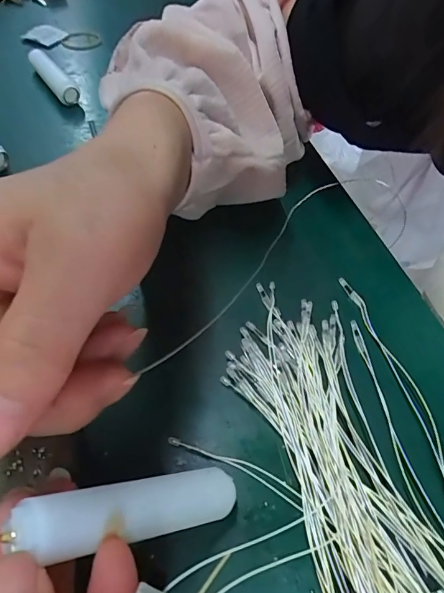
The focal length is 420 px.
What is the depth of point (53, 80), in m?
0.382
